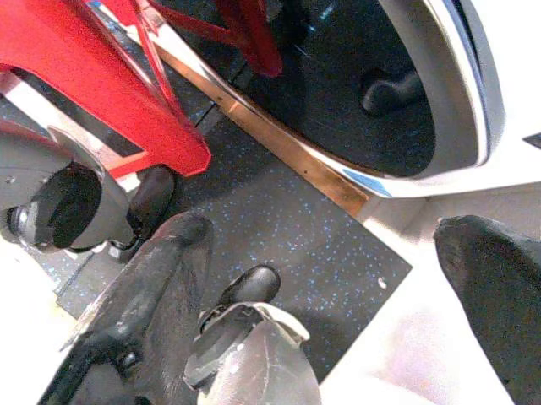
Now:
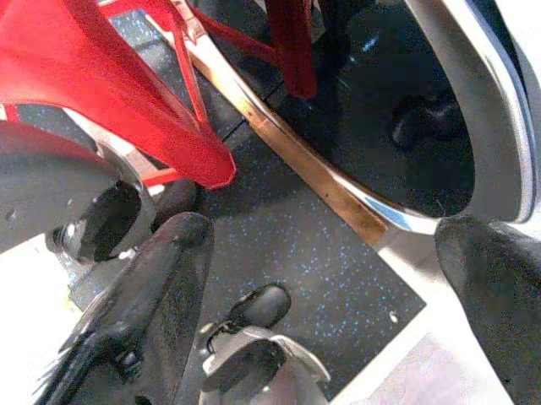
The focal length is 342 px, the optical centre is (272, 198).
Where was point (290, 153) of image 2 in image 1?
[264, 133]
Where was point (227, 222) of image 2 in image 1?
[208, 209]
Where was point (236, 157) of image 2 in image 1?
[209, 142]
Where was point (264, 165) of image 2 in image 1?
[238, 148]
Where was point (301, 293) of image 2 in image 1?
[289, 270]
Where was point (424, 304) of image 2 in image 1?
[410, 267]
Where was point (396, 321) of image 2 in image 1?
[384, 286]
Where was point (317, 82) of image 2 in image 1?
[282, 57]
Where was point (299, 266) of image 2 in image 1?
[285, 244]
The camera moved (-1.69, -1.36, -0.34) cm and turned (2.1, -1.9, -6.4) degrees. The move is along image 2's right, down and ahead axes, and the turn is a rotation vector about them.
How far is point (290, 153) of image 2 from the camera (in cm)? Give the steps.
In image 1: (264, 133)
Lens distortion: small
Corrected for the turn = (264, 133) rotated by (-2.1, 1.9, 6.4) degrees = (282, 146)
Shift in x = 282 − 290 = -8 px, too small to triangulate
Depth by eye ≈ 72.2 cm
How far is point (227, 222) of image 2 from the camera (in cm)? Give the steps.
In image 1: (208, 209)
Lens distortion: small
Corrected for the turn = (208, 209) rotated by (-2.1, 1.9, 6.4) degrees = (218, 215)
Shift in x = 218 − 227 = -9 px, too small to triangulate
Depth by eye ≈ 65.9 cm
